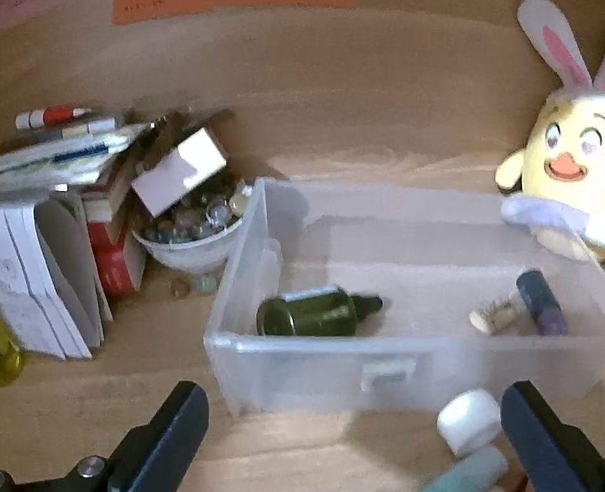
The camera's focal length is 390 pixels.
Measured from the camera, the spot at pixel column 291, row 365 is 19.0 cm away.
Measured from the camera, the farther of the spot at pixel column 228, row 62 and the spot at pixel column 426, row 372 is the spot at pixel column 228, row 62.
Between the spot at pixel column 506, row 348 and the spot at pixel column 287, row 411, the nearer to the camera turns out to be the spot at pixel column 506, row 348.
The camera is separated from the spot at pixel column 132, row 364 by 25.9 cm.
